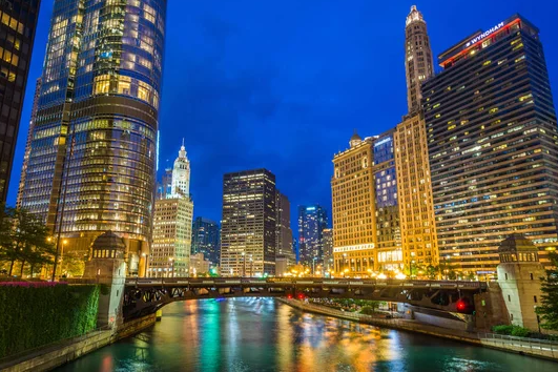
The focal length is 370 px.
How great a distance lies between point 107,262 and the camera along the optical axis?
2436 inches

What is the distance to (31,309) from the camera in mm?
38474

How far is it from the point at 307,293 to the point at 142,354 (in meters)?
33.1

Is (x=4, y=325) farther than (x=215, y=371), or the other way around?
(x=215, y=371)

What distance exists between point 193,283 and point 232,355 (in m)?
19.9

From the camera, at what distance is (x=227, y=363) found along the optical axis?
157 feet

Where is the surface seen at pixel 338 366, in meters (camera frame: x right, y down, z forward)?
(7.58, 22.85, 46.45)

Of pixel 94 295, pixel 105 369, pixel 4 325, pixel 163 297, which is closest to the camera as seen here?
pixel 4 325

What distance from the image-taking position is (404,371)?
43.8 metres

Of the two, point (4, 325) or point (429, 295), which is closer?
point (4, 325)

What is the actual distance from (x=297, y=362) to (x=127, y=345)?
1089 inches

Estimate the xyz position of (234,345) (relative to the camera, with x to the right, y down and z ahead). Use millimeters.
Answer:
(-7309, 26296, 60430)

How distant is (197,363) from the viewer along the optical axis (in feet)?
155

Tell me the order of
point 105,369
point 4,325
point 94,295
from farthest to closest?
point 94,295, point 105,369, point 4,325

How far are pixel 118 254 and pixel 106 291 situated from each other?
6744mm

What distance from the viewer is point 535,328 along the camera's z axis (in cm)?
5771

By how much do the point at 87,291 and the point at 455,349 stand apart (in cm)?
5541

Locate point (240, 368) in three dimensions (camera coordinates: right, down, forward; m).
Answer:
(-4.84, 22.65, 45.39)

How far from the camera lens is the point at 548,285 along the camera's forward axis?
171 feet

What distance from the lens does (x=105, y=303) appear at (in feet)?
196

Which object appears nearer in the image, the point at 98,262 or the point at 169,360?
the point at 169,360

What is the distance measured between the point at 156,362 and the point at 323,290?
38.2 metres

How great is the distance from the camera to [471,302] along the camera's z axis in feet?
213
